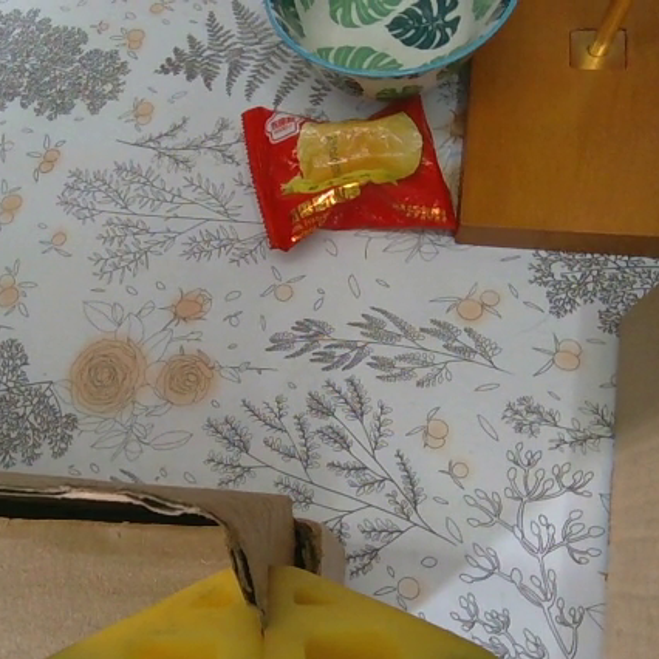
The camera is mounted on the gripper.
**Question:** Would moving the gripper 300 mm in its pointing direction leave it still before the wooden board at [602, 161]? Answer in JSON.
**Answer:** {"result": false}

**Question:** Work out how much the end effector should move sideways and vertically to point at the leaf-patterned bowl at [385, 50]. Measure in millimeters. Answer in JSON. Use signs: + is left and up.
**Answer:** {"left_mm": -73, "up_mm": 92}

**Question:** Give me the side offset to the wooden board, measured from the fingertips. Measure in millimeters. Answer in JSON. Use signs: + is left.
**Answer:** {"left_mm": -163}

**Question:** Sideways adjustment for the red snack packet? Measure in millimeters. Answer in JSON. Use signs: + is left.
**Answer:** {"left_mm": -78}

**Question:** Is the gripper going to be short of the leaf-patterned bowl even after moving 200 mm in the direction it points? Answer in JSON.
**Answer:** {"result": true}

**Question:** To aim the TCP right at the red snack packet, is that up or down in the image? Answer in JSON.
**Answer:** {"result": "up"}

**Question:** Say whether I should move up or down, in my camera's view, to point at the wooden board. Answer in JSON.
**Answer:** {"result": "up"}

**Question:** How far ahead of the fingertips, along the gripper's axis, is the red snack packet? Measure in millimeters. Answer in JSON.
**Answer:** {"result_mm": 224}

